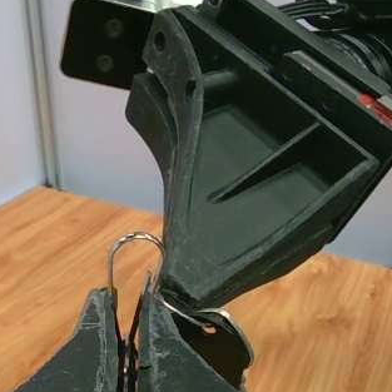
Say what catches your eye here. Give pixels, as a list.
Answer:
- black-headed key (229, 344)
- keyring (134, 254)

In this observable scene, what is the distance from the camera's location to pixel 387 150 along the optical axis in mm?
182

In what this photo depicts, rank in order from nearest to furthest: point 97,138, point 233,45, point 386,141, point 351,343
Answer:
point 386,141 → point 233,45 → point 351,343 → point 97,138

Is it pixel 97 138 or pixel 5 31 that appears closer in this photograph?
pixel 5 31

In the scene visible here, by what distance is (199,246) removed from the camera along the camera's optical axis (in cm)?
15.2

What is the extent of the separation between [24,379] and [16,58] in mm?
605

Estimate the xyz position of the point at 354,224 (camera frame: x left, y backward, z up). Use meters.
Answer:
(-0.237, -0.847, -0.045)

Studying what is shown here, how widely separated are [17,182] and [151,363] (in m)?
0.96

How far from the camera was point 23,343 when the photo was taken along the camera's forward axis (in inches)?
23.12

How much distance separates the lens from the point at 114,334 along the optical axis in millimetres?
107

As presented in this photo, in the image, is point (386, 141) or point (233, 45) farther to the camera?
point (233, 45)

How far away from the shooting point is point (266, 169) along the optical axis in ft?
0.59

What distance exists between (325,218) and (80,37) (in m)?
0.14

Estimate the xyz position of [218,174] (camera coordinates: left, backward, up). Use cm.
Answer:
(-0.7, -17.6, 0.7)

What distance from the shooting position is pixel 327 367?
57.5 centimetres

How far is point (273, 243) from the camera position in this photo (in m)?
0.16

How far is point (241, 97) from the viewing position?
0.662ft

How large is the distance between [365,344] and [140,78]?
1.595 ft
